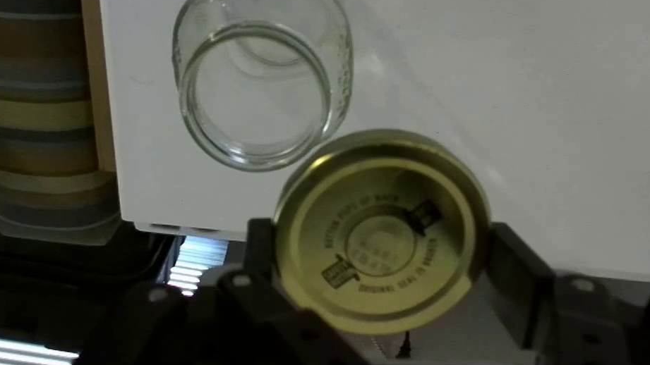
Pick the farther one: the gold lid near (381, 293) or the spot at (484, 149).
spot at (484, 149)
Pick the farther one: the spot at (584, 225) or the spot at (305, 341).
spot at (584, 225)
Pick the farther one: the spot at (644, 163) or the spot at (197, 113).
spot at (644, 163)
